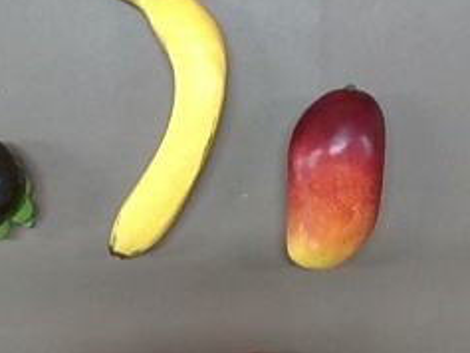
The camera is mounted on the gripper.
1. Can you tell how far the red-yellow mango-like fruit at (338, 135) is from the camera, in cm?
48.3 centimetres, roughly.
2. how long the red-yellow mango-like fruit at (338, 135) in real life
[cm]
I'd say 11.5 centimetres.
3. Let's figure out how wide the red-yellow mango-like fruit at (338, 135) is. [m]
About 0.059 metres.
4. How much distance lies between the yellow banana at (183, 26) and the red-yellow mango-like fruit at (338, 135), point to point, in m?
roughly 0.124 metres
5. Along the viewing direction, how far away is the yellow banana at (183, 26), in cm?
Somewhere near 50.2 centimetres.
